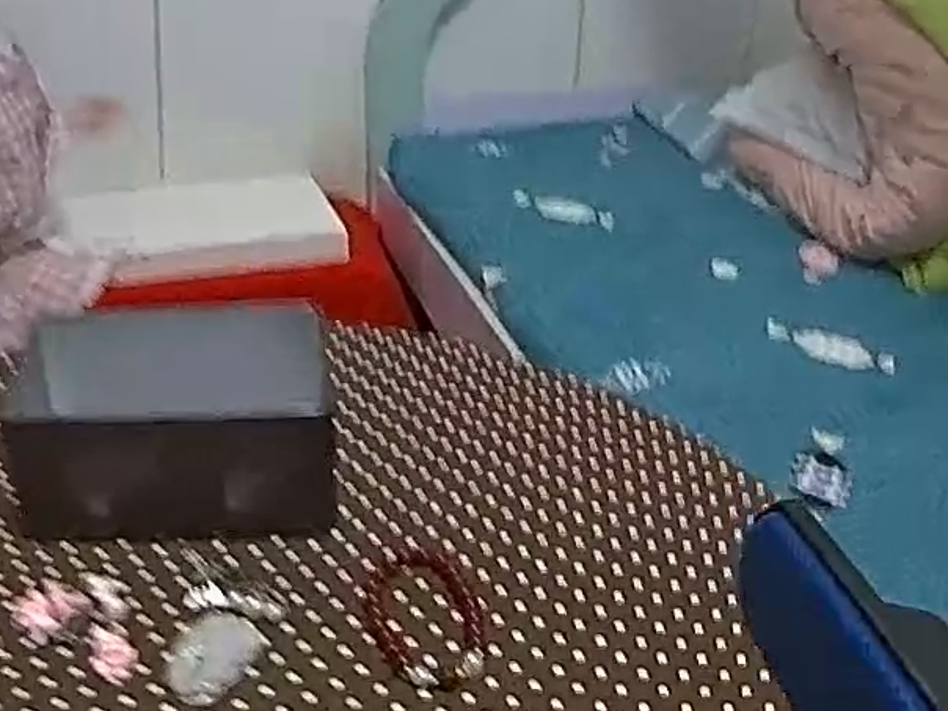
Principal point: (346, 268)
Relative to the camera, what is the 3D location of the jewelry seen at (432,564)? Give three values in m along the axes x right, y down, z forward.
(0.035, 0.138, 0.394)
